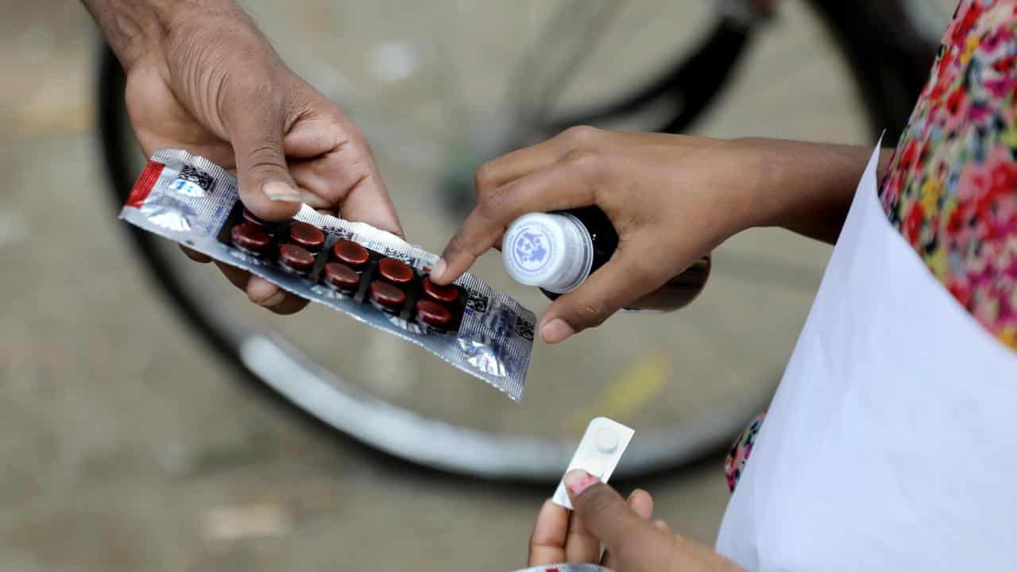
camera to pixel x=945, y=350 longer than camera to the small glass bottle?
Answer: No.
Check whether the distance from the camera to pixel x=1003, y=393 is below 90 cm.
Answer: Yes.
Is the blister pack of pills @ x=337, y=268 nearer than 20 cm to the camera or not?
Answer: No.
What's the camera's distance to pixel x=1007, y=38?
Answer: 38.1 cm.
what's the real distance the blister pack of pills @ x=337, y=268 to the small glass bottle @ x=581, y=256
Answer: 8.5 cm.
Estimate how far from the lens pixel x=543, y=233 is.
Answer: 45.0 cm.
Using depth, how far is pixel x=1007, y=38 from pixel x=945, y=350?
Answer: 8.6 cm.
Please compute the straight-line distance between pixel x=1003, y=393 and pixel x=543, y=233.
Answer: 15.1 cm.
